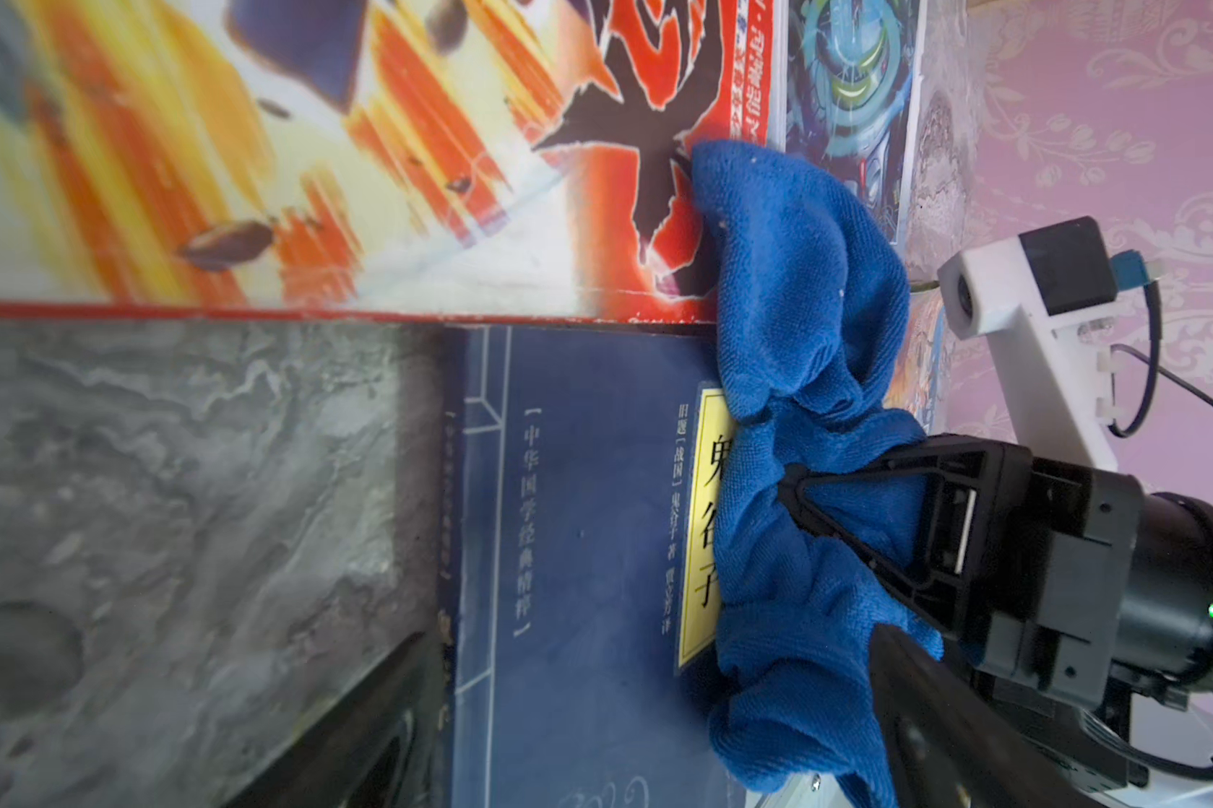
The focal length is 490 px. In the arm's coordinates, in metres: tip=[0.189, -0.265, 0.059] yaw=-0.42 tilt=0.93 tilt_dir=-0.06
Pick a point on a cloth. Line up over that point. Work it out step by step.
Cloth: pixel (814, 281)
Where the gripper would land: (558, 591)
Error right in the image ≈ 0.085 m
Error up in the image ≈ 0.067 m
Image right, in the arm's axes = (cos(yaw), sin(yaw)) = (cos(-0.42), sin(-0.42)) = (0.913, -0.408)
Image up, in the arm's axes = (-sin(yaw), cos(yaw)) = (0.408, 0.913)
Move = error right · image right + error up · image up = 0.085 · (0.913, -0.408) + 0.067 · (0.408, 0.913) = (0.105, 0.026) m
Target = tip + move = (0.189, -0.265) + (0.105, 0.026) = (0.294, -0.239) m
Distance to move = √(0.105² + 0.026²) = 0.108 m
Lined up before moving (within 0.02 m)? 0.108 ≥ 0.02, so no
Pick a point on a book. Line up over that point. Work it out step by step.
Book: pixel (376, 134)
Where the gripper would land: (558, 591)
Error right in the image ≈ -0.030 m
Error up in the image ≈ 0.087 m
Image right, in the arm's axes = (cos(yaw), sin(yaw)) = (cos(-0.42), sin(-0.42)) = (0.913, -0.408)
Image up, in the arm's axes = (-sin(yaw), cos(yaw)) = (0.408, 0.913)
Move = error right · image right + error up · image up = -0.030 · (0.913, -0.408) + 0.087 · (0.408, 0.913) = (0.008, 0.092) m
Target = tip + move = (0.189, -0.265) + (0.008, 0.092) = (0.197, -0.173) m
Distance to move = √(0.008² + 0.092²) = 0.092 m
Lined up before moving (within 0.02 m)? 0.092 ≥ 0.02, so no
